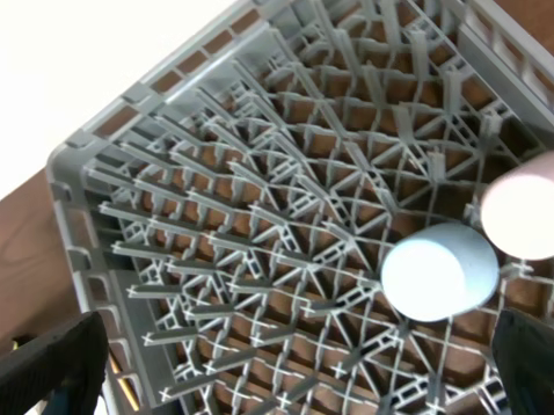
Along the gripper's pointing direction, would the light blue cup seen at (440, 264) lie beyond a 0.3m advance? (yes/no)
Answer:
No
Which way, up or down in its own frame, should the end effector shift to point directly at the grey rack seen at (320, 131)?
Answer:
Down
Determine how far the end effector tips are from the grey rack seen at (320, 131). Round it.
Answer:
~36cm
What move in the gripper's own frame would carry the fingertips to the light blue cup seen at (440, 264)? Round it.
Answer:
9cm to the right, 7cm down and 14cm forward
